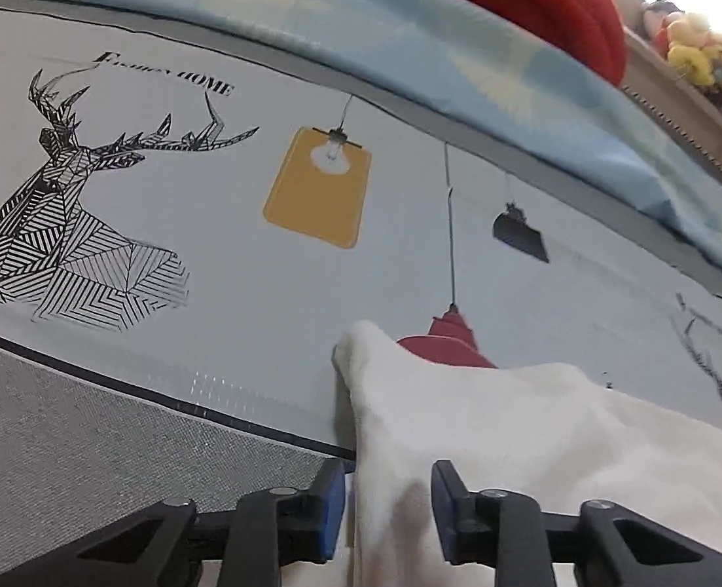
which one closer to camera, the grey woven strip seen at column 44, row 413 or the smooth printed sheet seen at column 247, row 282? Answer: The grey woven strip.
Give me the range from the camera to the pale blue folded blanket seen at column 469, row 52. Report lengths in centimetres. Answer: ~58.0 centimetres.
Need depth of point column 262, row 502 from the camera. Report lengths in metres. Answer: ~0.094 metres.
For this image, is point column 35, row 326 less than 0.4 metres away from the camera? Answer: Yep.
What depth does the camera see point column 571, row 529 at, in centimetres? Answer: ~8.7 centimetres.
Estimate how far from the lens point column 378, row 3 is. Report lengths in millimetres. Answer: ~567 millimetres.
